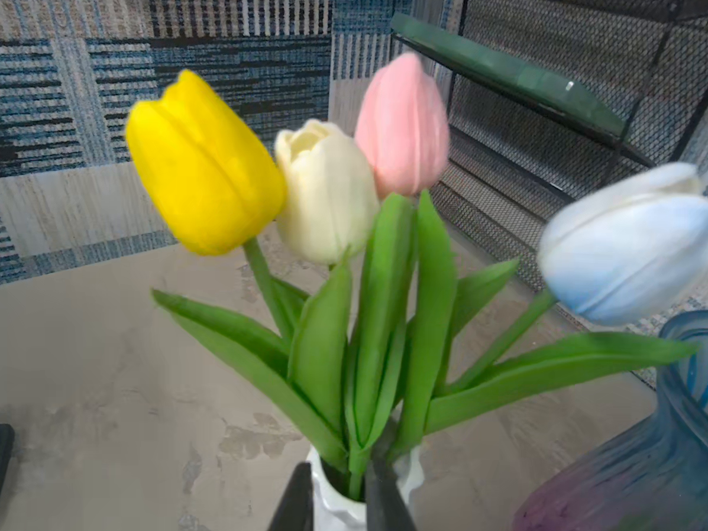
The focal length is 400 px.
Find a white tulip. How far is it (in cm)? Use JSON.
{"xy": [633, 242], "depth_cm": 9.7}
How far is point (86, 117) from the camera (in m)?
0.503
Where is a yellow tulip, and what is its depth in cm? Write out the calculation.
Pixel: (212, 178)
Edges: (152, 200), (251, 130)
Size in the image = √((251 − 152)² + (200 − 130)²) = 121 px
Real size ≈ 3.1 cm
Distance = focal length × real size / size in the image = 400 × 3.1 / 121 = 10.2 cm
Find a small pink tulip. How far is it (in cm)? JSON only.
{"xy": [401, 126], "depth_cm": 12.4}
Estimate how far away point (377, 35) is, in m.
0.632
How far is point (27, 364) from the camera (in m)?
0.413
